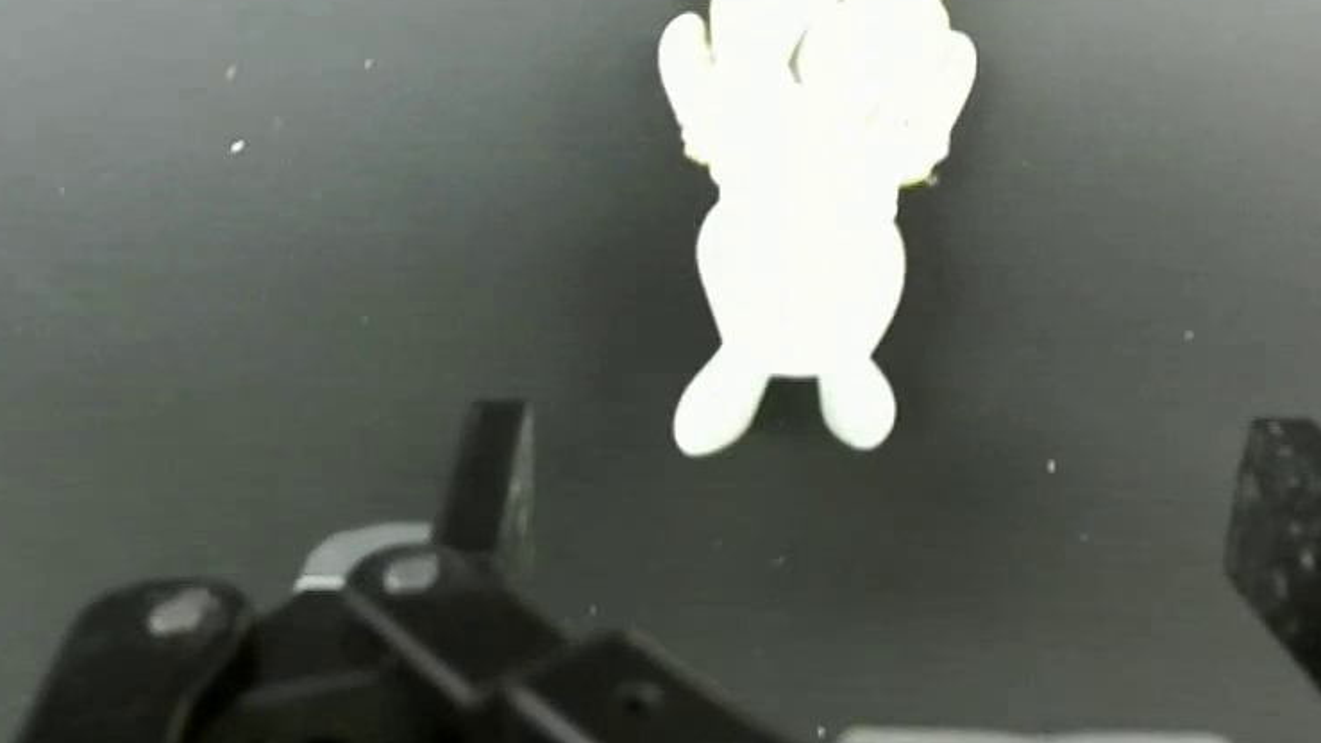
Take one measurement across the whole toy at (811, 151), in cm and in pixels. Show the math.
True size ≈ 4.4 cm
Edges: (687, 156), (949, 146)
Size in pixels = sqrt((949 - 687)^2 + (156 - 146)^2) = 262 px
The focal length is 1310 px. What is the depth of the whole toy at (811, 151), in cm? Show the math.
Depth = focal length * true size / size in pixels = 1310 * 4.4 / 262 = 22.0 cm
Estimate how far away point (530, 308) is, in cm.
23.8
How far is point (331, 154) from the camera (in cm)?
23.1
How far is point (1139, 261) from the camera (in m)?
0.230
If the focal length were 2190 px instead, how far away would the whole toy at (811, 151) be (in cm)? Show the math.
Depth = focal length * true size / size in pixels = 2190 * 4.4 / 262 = 36.8 cm
